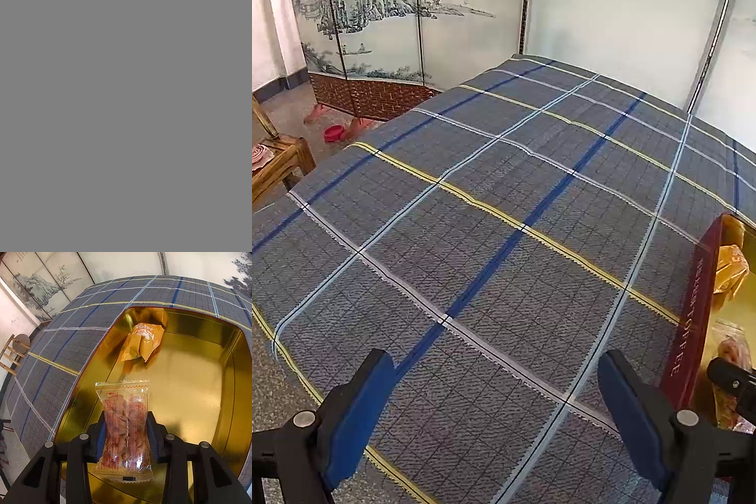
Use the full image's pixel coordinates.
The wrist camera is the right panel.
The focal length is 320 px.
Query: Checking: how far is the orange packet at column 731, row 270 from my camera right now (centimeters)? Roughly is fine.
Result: About 23 centimeters from the camera.
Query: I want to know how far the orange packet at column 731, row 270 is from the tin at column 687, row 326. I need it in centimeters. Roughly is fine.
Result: It's about 8 centimeters.
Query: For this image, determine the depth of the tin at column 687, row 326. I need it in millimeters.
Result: About 210 millimeters.
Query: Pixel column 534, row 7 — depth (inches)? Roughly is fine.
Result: 26 inches from the camera.
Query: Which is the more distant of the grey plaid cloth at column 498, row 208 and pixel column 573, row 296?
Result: I'd go with the grey plaid cloth at column 498, row 208.
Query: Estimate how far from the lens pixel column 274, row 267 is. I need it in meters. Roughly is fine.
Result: Close to 0.24 meters.
